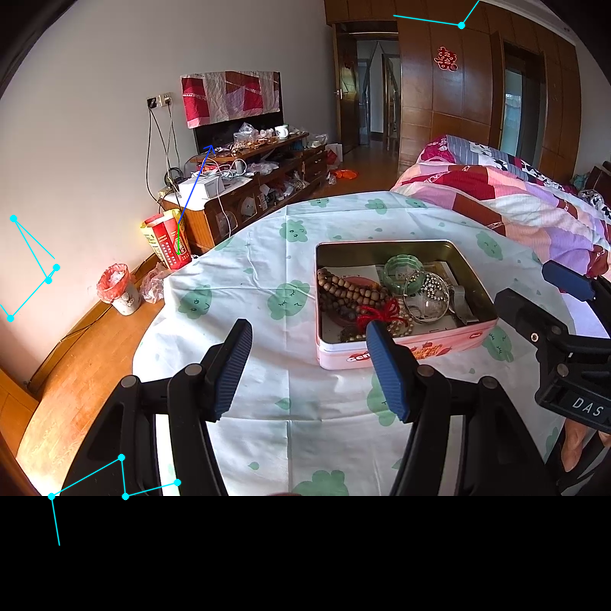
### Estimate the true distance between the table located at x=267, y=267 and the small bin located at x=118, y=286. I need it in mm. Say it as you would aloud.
one thousand seventy-two millimetres

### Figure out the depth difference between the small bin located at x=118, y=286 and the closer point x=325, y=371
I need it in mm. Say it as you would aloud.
six hundred ninety-three millimetres

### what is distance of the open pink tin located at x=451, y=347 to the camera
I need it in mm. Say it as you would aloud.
one hundred ninety-seven millimetres

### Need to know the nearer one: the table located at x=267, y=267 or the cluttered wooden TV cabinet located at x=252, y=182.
the table

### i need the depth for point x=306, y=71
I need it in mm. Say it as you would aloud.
one thousand nine hundred thirteen millimetres

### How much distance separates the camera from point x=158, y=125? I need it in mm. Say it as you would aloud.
one thousand eleven millimetres

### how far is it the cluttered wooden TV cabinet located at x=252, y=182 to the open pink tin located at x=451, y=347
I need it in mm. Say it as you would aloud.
one thousand three hundred twenty-nine millimetres

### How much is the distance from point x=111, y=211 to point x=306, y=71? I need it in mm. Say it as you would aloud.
two thousand three hundred two millimetres

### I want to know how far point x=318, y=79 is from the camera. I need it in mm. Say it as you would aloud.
two thousand one hundred forty-two millimetres

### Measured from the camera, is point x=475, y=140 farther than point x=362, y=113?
no

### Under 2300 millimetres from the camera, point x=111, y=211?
yes

